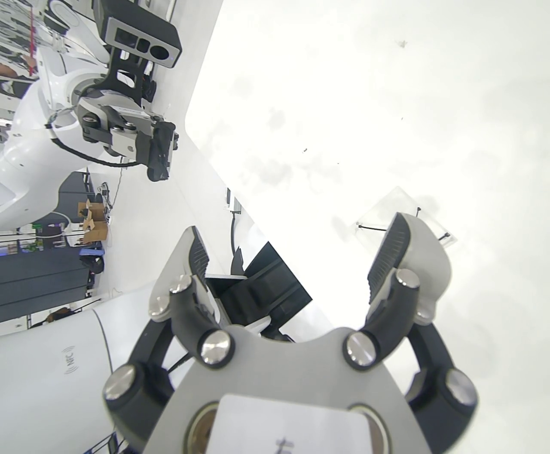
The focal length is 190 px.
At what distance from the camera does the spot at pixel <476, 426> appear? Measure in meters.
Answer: 0.242
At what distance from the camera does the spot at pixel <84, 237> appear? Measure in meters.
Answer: 3.588
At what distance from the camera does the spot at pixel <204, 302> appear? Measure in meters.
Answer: 0.079
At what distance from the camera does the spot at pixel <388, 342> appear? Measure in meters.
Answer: 0.063
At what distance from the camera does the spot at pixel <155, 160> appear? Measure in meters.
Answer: 0.201
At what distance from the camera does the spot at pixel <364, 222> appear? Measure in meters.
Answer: 0.318
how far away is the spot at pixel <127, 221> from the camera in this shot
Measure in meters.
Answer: 3.161
